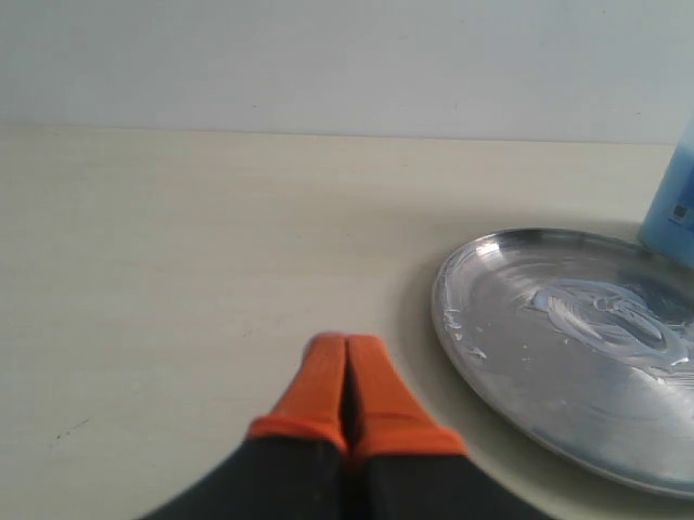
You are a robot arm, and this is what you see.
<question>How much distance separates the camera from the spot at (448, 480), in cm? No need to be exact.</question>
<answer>7cm</answer>
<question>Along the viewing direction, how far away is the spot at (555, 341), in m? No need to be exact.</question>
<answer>0.37m</answer>
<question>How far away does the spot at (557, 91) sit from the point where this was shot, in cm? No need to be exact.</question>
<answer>68cm</answer>
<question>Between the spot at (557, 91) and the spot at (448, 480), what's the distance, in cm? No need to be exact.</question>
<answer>69cm</answer>
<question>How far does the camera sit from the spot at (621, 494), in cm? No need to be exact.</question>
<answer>28cm</answer>
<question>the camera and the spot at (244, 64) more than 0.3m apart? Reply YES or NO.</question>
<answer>YES</answer>
